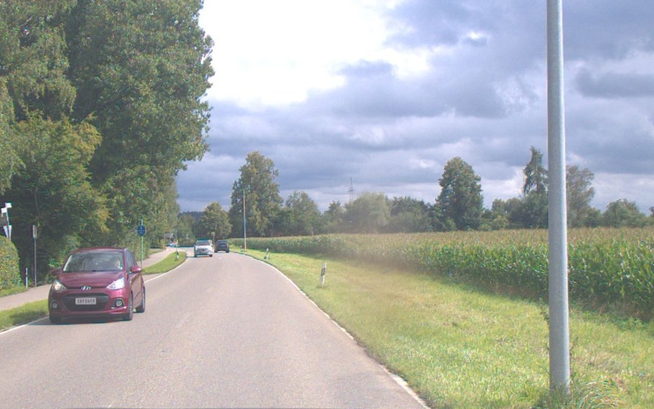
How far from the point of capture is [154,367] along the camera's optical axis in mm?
11685

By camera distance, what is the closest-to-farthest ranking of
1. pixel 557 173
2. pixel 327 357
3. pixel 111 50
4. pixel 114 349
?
1. pixel 557 173
2. pixel 327 357
3. pixel 114 349
4. pixel 111 50

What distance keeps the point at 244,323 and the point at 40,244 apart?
3255 cm

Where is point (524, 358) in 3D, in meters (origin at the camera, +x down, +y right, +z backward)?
(2.06, 2.76, -13.45)

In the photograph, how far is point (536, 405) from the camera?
30.4 ft

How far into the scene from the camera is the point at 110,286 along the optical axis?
1956 centimetres

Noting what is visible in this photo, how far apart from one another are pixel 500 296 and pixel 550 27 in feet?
67.2

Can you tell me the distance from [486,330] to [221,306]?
759 centimetres

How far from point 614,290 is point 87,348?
49.1 feet

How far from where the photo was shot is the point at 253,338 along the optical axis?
50.1 feet

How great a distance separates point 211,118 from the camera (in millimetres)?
60799

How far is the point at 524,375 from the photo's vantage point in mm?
11460

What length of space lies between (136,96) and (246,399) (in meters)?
47.2

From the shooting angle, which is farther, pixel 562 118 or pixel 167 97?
pixel 167 97

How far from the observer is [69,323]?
18948 mm

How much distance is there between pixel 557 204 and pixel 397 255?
46699 mm

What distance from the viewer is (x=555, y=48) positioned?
899cm

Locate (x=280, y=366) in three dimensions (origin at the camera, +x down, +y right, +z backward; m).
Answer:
(1.93, -0.59, -11.80)

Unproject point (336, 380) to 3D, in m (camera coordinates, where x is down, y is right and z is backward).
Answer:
(1.90, 0.10, -10.77)

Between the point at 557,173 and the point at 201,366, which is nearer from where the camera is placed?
the point at 557,173

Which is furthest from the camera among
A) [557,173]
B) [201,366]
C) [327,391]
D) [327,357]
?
[327,357]

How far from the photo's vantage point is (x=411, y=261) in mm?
51292

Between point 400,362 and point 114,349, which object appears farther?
point 114,349
